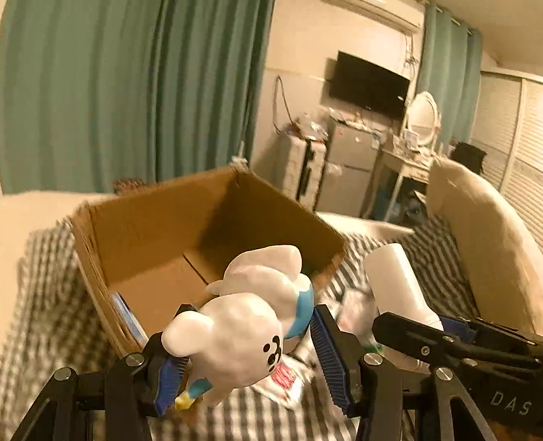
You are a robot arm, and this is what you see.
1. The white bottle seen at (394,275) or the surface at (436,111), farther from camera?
the surface at (436,111)
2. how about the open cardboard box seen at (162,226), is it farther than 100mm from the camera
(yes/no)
yes
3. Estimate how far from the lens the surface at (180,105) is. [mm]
1909mm
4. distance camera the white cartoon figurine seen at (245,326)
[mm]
80mm
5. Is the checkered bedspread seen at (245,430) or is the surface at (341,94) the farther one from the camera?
the surface at (341,94)
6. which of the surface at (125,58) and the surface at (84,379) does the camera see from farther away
the surface at (125,58)
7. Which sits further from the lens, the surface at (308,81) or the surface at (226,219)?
the surface at (308,81)
